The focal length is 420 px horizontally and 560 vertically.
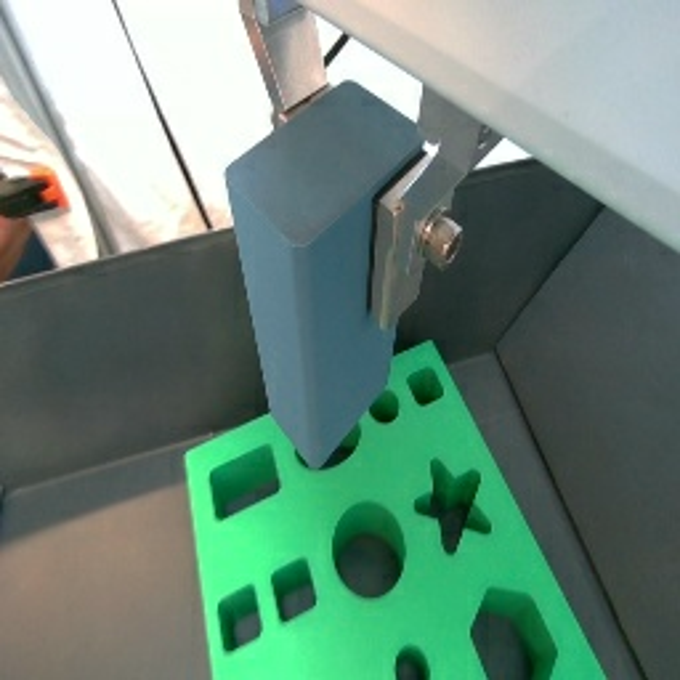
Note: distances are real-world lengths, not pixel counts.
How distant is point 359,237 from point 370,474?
9.09 inches

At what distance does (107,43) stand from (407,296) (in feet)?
1.025

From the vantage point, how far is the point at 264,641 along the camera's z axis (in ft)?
0.894

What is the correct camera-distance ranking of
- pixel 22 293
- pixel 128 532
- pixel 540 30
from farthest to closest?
pixel 128 532 → pixel 22 293 → pixel 540 30

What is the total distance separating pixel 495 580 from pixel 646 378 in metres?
0.169

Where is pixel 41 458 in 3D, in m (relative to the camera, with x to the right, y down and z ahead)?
(-0.267, 0.081, 0.377)

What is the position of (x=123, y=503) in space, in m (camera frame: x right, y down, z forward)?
(-0.190, 0.112, 0.375)

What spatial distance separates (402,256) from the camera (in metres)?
0.122

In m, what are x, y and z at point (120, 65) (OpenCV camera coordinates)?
(-0.168, -0.164, 0.326)

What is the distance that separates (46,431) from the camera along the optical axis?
36.4 centimetres

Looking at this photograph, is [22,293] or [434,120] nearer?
[434,120]

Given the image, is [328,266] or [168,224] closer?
[328,266]

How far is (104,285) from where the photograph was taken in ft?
1.058

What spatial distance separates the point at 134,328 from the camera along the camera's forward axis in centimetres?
34.4

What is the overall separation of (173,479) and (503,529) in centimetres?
28.4

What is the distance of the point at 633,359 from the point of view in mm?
326

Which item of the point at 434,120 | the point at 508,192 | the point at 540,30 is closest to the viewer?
the point at 540,30

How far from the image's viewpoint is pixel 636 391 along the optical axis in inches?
12.64

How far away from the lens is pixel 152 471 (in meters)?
0.389

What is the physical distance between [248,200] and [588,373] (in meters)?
0.344

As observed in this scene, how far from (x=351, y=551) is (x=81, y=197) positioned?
12.20 inches

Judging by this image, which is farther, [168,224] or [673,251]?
[168,224]

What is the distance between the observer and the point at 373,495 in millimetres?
316
